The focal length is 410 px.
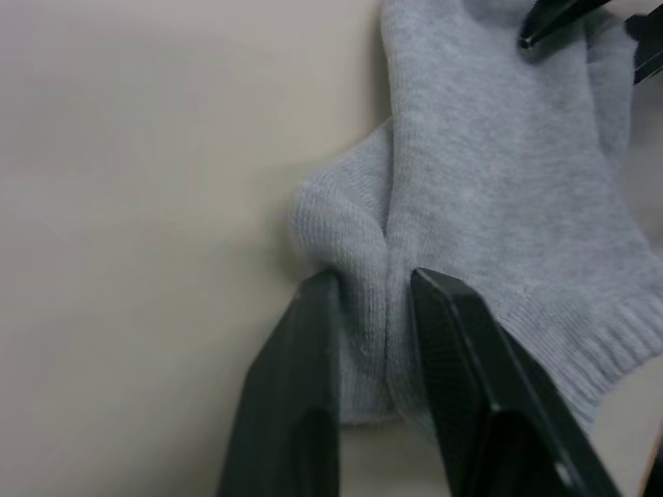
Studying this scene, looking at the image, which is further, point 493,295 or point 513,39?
point 513,39

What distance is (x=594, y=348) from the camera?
0.10 m

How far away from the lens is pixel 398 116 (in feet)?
0.35

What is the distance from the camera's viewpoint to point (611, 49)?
149 millimetres

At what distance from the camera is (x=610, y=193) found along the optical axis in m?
0.12

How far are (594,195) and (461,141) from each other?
0.152 ft

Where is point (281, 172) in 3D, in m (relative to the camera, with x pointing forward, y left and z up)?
(0.108, 0.013, 0.020)

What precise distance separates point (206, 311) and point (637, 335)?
0.10 m

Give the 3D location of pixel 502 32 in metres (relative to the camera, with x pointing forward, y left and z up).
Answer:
(0.138, -0.059, 0.074)

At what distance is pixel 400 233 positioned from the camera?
9.7 centimetres

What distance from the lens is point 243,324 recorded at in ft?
0.31

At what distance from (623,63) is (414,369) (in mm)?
143

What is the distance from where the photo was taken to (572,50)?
0.14 meters

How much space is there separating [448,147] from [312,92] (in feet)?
0.14

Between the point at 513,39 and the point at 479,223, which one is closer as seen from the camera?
the point at 479,223

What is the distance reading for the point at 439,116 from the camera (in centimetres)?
11.2

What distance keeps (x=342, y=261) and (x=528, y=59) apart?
10.7cm

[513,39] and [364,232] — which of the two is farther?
[513,39]

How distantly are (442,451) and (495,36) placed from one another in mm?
130

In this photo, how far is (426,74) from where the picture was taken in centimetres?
11.5

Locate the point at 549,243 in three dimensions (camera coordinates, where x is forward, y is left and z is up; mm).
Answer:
(113, -61, 1)
